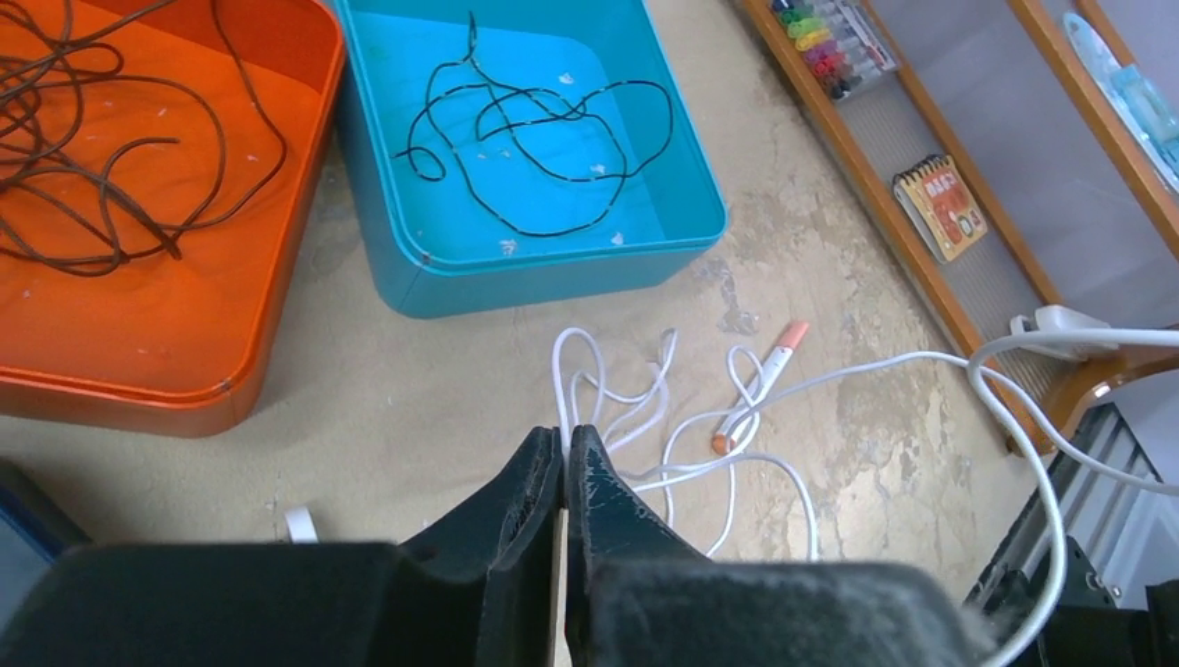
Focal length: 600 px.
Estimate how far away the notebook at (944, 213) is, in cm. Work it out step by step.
Actual size ~ 8.5 cm
Edge pixels: (916, 165), (965, 249)
Apparent size = sqrt((965 - 916)**2 + (249 - 165)**2) = 97 px
Depth = focal length * actual size / apparent size = 600 * 8.5 / 97 = 52.6 cm
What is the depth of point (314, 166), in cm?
25.0
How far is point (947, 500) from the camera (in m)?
0.438
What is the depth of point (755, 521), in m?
0.350
